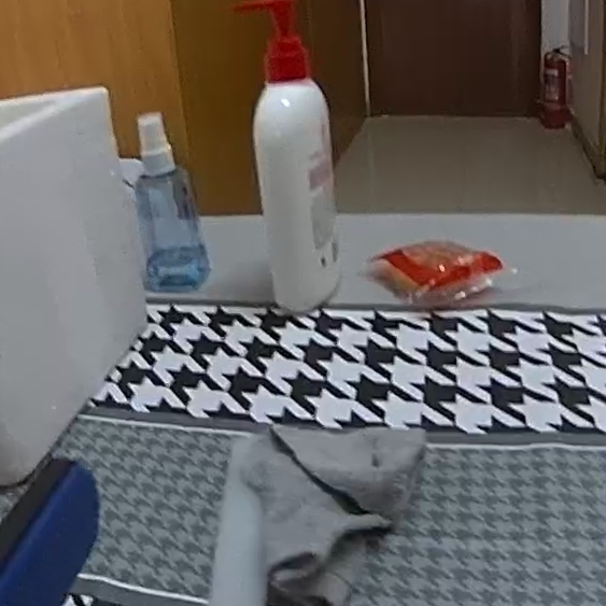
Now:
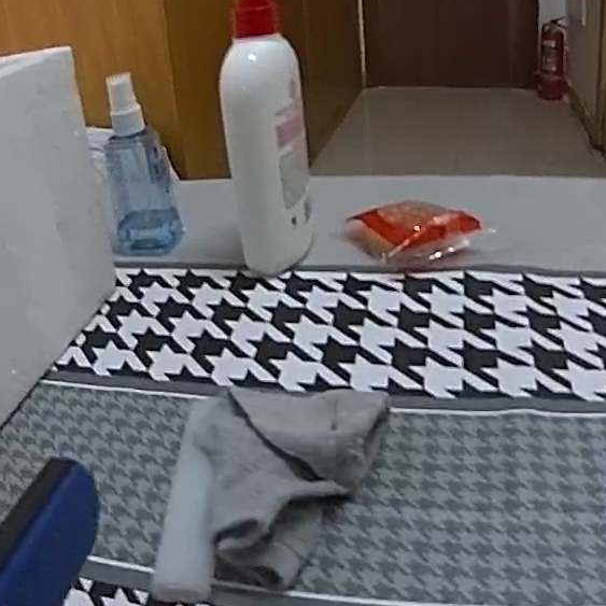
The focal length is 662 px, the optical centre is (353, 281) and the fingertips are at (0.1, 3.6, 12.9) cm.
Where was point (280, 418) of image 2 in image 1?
[324, 454]
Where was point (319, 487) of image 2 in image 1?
[365, 520]
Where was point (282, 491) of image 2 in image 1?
[335, 525]
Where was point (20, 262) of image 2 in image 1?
[61, 300]
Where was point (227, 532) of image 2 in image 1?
[283, 565]
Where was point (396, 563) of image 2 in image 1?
[438, 590]
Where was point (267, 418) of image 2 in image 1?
[312, 454]
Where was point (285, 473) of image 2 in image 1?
[333, 507]
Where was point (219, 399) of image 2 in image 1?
[260, 436]
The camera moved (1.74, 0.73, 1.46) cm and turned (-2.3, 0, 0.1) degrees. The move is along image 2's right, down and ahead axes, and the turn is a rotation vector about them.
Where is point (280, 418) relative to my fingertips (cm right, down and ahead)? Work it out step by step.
Same point in image 1: (324, 454)
Lens distortion: small
Corrected for the turn = (324, 454) rotated by (2.3, 0, -0.1) degrees = (325, 426)
Disparity in x = 325 − 280 = 45 px
Pixels from centre = 325 − 353 = -28 px
Depth = (focal length × move right − pixels from centre × move ahead) / disparity = (662 × 1.74 − (-28) × 1.46) / 45 = (1151.88 − (-40.88)) / 45 = 1192.76 / 45 = 26.5 cm
Right of the camera ≈ -3.0 cm
Down from the camera ≈ 5.6 cm
From the fingertips = (right, down, depth) − fingertips = (-3.0, 5.6, 26.5) − (0.1, 3.6, 12.9) = (-3.1, 2.0, 13.6) cm
Is that point where the fingertips would close? no
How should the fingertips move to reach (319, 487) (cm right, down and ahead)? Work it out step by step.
Same point in image 1: (365, 520)
Lens distortion: small
Corrected for the turn = (365, 520) rotated by (2.3, 0, -0.1) degrees = (365, 490)
Disparity in x = 365 − 319 = 46 px
Pixels from centre = 365 − 353 = 12 px
Depth = (focal length × move right − pixels from centre × move ahead) / disparity = (662 × 1.74 − 12 × 1.46) / 46 = (1151.88 − 17.52) / 46 = 1134.36 / 46 = 24.7 cm
Right of the camera ≈ -1.3 cm
Down from the camera ≈ 7.9 cm
From the fingertips = (right, down, depth) − fingertips = (-1.3, 7.9, 24.7) − (0.1, 3.6, 12.9) = (-1.4, 4.3, 11.8) cm
Is that point where the fingertips would close? no
